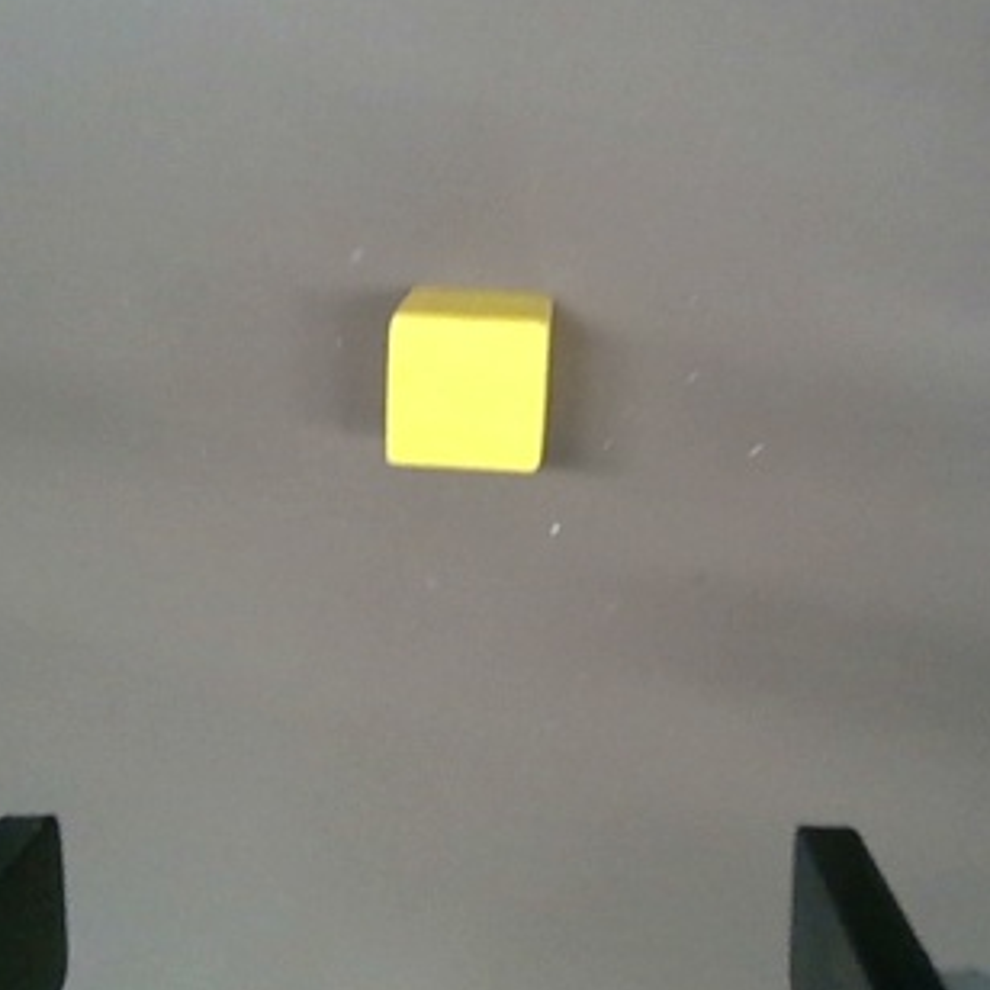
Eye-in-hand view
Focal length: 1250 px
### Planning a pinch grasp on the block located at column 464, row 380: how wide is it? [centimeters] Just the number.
5.3

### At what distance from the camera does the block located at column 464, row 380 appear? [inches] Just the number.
15.3

